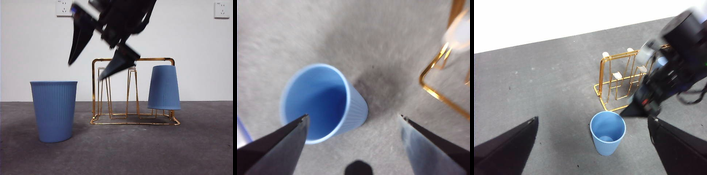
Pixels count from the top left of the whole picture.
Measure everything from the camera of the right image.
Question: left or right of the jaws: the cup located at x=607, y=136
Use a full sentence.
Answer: In this image, the cup located at x=607, y=136 sits on the gripper's right.

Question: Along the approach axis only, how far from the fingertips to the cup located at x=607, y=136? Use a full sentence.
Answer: Measured along the approach axis, the fingertips are short of the cup located at x=607, y=136 by 11.0 inches.

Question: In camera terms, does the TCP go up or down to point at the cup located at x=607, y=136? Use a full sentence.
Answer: In the wrist camera image, pointing straight at the cup located at x=607, y=136 requires the gripper to move down.

